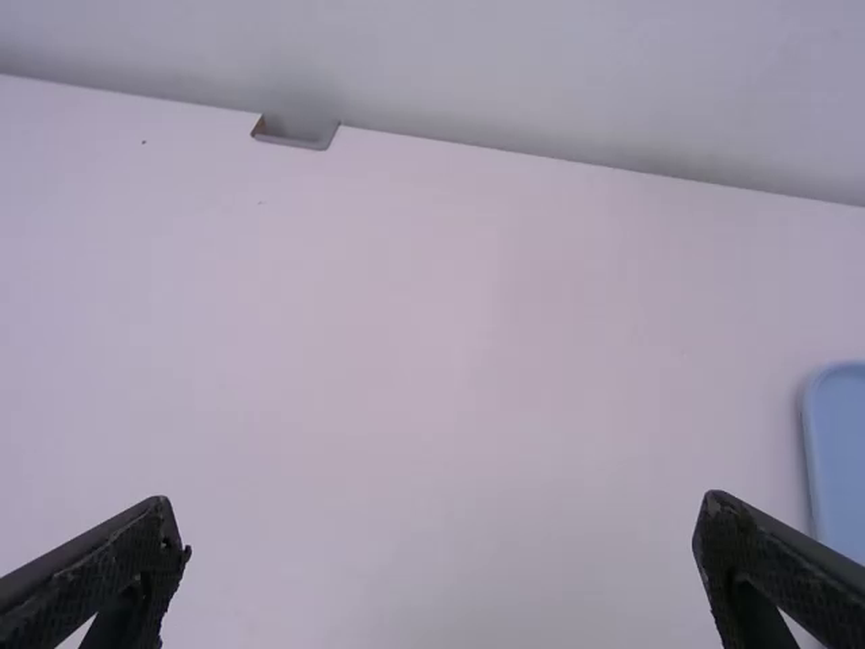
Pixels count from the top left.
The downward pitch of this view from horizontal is 59 degrees.
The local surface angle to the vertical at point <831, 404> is 82 degrees.
